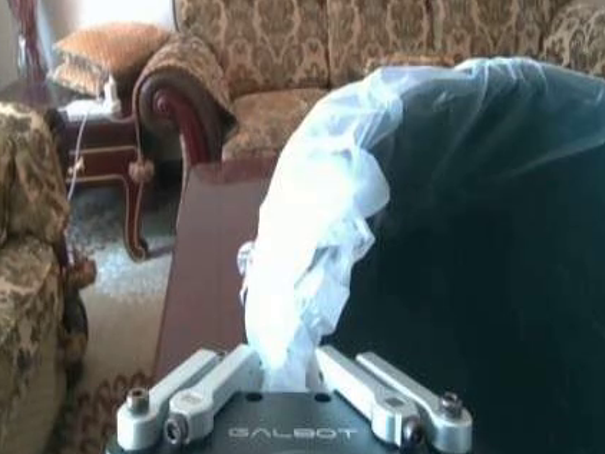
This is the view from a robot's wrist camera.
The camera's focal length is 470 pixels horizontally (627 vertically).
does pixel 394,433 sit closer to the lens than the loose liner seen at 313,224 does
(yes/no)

yes

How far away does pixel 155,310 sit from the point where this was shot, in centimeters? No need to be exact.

174 centimeters

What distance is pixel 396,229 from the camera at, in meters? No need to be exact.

0.25 meters

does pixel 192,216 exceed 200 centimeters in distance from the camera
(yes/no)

no

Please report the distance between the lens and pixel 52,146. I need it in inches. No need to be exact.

49 inches

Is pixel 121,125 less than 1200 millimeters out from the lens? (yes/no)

no

